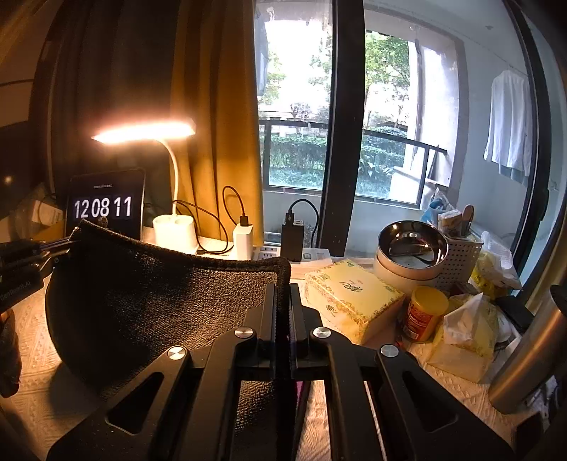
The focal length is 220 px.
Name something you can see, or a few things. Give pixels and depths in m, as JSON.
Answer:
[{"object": "tissue box", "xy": [351, 298], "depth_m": 0.258}]

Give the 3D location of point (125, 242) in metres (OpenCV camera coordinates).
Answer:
(-0.140, 0.010, 0.160)

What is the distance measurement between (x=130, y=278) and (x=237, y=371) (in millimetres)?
140

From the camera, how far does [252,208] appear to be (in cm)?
41.7

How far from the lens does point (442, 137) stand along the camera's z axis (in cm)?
158.2

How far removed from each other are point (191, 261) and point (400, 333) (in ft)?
0.933

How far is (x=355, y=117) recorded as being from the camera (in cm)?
41.9

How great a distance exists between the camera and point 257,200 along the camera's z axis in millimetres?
411

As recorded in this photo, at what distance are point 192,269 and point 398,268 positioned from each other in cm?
25.6

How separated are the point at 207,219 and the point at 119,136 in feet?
0.892

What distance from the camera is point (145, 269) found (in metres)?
0.152

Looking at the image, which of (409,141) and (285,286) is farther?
(409,141)

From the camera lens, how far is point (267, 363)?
0.066m

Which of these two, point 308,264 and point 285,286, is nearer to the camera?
point 285,286

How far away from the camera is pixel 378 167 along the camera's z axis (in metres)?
2.029

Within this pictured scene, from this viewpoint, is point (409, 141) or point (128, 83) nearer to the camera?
point (128, 83)

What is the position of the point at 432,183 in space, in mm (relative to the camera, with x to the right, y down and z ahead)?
(1486, -472, 1724)

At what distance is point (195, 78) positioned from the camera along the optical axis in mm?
313
